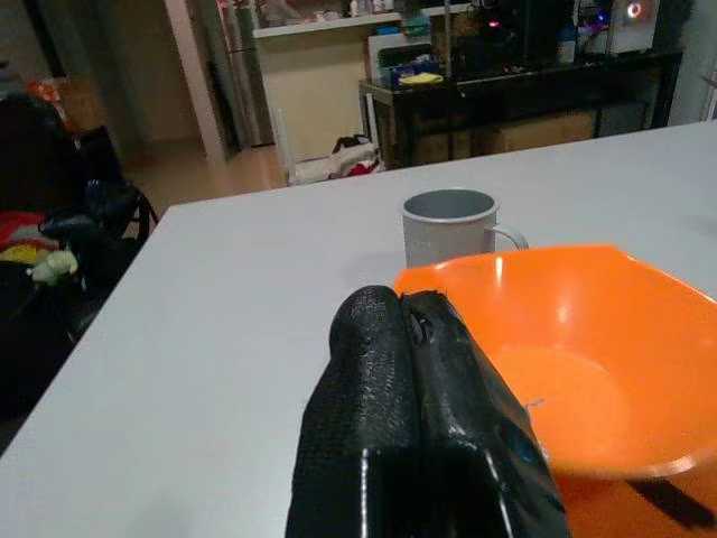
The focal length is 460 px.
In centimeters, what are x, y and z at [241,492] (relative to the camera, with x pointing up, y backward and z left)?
(-12.7, -26.6, 6.9)

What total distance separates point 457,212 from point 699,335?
214 millimetres

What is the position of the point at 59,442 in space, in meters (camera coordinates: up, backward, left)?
(-0.117, -0.318, 0.209)

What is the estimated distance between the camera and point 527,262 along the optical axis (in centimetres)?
31.8

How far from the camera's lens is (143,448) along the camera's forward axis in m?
0.304

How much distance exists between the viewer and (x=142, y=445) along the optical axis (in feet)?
1.007

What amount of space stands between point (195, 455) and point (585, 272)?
0.933ft

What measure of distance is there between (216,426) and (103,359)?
155 mm

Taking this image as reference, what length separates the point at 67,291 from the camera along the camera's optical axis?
110.6cm

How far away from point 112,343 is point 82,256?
2.740 feet

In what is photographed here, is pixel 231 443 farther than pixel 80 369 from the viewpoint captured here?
No

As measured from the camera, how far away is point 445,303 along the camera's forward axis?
88 mm

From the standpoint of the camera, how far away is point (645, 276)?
0.278 m

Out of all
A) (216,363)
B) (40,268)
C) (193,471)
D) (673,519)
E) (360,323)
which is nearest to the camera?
(360,323)

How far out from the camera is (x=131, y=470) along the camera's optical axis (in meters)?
0.290

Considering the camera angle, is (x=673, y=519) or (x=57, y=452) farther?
(x=57, y=452)

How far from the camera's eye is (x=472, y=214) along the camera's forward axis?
15.80 inches

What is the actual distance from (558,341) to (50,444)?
35.8 cm

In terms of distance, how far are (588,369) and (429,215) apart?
0.640ft

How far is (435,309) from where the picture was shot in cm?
8.4

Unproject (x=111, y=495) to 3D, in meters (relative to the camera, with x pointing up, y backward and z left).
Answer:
(-0.133, -0.275, 0.149)

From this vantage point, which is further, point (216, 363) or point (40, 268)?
point (40, 268)

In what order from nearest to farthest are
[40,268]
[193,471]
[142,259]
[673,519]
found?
[673,519]
[193,471]
[142,259]
[40,268]
